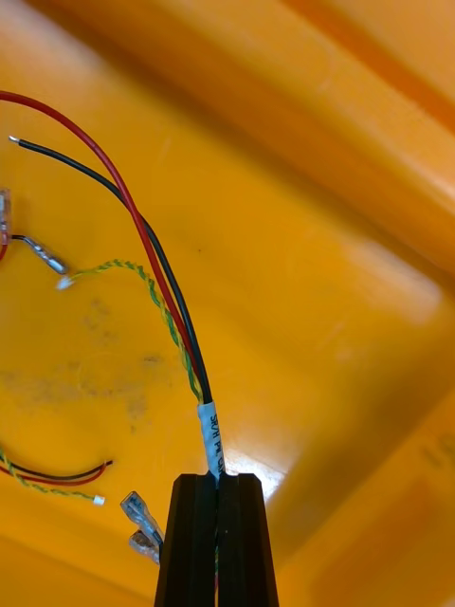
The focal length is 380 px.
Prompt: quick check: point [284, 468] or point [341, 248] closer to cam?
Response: Point [341, 248].

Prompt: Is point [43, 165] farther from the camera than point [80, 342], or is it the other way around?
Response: Point [80, 342].

